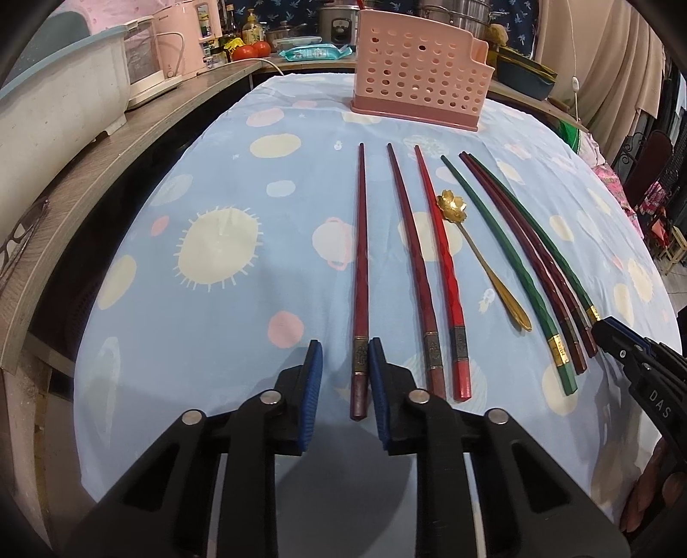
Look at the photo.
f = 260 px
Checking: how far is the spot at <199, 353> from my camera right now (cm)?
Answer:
12.1cm.
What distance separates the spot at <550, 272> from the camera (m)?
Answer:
0.160m.
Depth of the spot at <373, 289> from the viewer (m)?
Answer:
0.148m.
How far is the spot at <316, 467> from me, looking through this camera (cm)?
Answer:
9.4cm.
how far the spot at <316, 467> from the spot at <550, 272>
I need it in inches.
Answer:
8.1in.
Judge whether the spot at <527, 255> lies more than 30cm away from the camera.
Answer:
No.
